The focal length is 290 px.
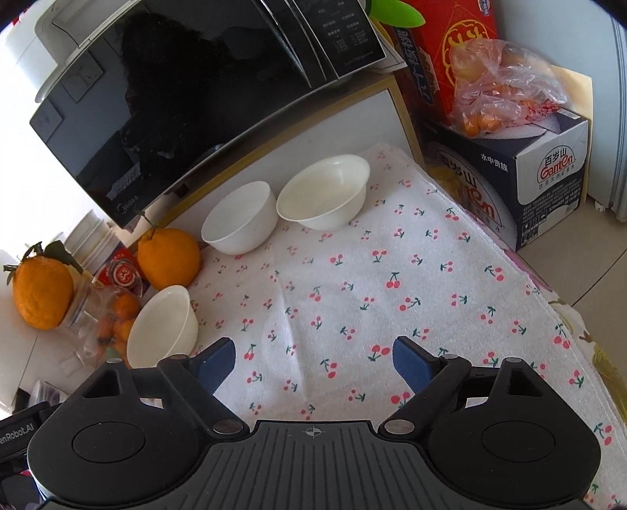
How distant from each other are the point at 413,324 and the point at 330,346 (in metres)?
0.070

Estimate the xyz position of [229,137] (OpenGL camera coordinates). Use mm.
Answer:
(-108, 167, -332)

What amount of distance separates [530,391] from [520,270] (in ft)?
0.514

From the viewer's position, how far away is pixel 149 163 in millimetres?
320

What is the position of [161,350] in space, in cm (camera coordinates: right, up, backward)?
(-19.5, -10.1, -32.7)

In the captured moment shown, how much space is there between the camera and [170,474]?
3.9cm

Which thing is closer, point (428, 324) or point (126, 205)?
point (428, 324)

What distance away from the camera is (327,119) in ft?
1.270

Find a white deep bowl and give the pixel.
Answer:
[240, 218]

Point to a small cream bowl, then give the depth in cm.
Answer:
(325, 192), 35.5 cm

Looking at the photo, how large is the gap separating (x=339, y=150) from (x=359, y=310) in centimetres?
27.9

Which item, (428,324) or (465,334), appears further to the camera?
(428,324)

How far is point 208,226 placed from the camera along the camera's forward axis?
0.384 metres

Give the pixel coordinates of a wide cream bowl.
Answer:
(162, 328)

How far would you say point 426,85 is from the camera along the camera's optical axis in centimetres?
47.7

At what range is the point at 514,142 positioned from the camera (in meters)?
0.376

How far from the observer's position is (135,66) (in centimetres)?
23.7

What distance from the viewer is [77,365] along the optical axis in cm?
29.4

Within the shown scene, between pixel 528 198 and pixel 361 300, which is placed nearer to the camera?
pixel 361 300

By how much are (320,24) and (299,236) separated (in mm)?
270
